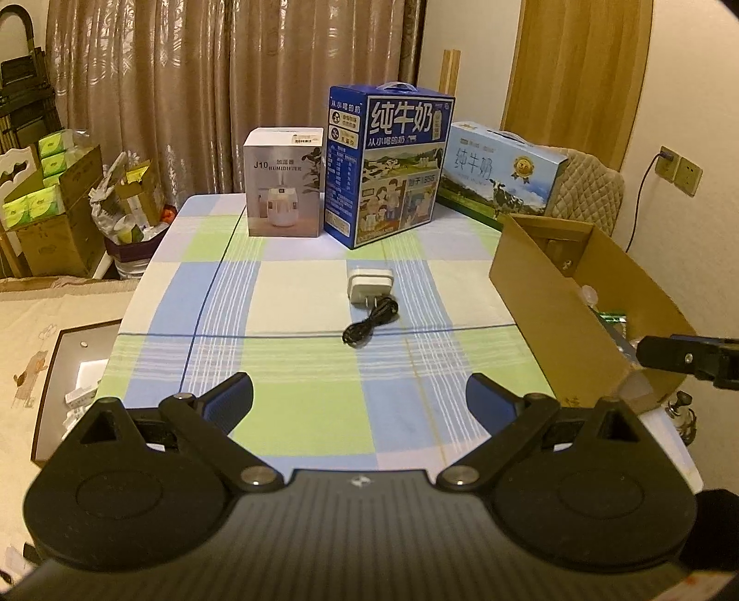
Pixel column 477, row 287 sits 573 millimetres from the camera.
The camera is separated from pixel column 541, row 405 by 86 millimetres.
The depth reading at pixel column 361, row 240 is 623 millimetres.
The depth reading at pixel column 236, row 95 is 1253 millimetres.
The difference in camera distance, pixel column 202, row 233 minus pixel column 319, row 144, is 91 millimetres.
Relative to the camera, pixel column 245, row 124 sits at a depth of 1368 millimetres.
